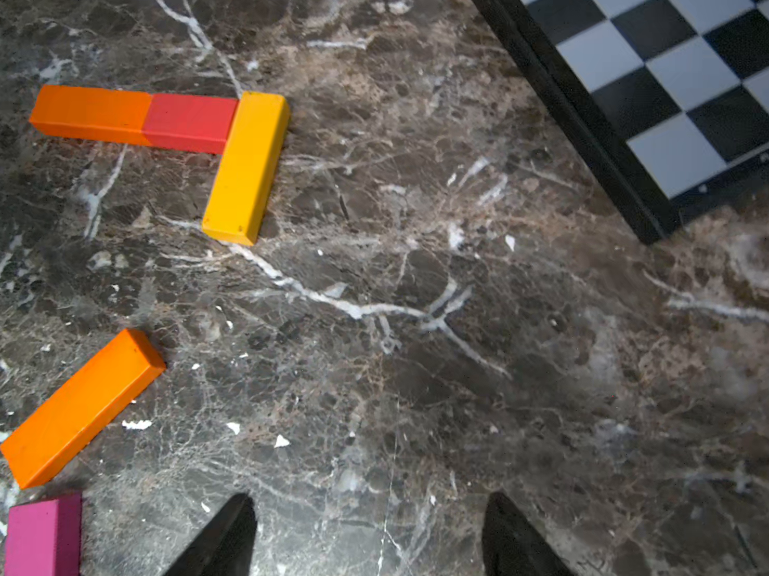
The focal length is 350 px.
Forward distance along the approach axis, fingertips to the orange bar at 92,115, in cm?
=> 20.0 cm.
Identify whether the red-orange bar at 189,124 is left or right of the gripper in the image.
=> Left.
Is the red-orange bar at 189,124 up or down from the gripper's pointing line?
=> Up.
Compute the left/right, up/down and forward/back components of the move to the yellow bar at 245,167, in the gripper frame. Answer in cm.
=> Left: 7.4 cm / up: 6.4 cm / forward: 16.3 cm.
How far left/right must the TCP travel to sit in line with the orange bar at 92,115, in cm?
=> Left: 18.5 cm.
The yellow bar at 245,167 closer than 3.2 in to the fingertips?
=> No.
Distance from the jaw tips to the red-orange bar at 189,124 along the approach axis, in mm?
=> 186 mm.
